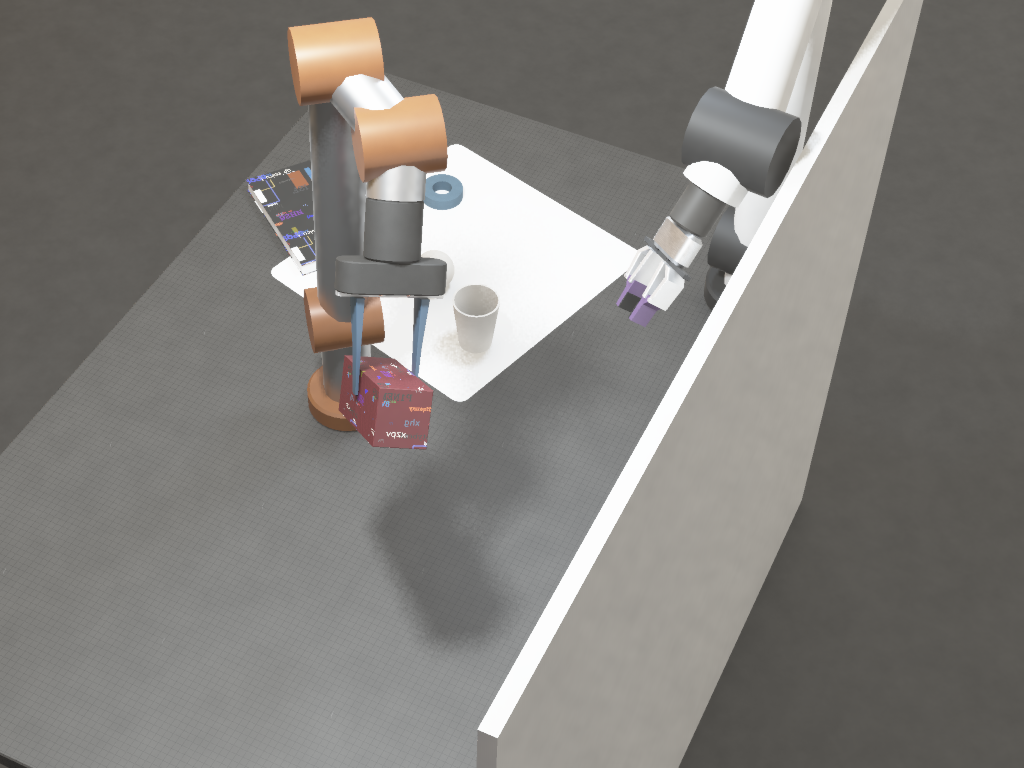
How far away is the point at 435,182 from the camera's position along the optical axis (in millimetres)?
2864

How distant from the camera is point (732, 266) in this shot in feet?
8.629

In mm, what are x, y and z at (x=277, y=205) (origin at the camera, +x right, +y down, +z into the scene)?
(-379, -289, 2809)

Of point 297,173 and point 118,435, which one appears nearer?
point 118,435

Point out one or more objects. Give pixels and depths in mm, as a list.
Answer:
- box [386, 403]: 2007 mm

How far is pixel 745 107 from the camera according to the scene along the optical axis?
6.912 feet

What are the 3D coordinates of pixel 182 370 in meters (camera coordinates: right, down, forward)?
(-0.491, -0.020, 2.589)

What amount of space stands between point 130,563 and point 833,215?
3.543 feet

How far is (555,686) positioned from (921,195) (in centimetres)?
257.1

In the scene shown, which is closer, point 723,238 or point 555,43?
point 723,238

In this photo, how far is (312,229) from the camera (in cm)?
277.3

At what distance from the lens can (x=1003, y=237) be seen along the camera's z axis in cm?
392.7

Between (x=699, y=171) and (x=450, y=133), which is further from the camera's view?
(x=450, y=133)

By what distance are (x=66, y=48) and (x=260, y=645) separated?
246.8 cm

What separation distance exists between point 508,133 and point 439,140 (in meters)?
0.995

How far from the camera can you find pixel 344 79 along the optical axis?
6.569 ft

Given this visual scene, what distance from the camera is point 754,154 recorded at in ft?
6.840

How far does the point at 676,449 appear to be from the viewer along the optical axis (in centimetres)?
190.3
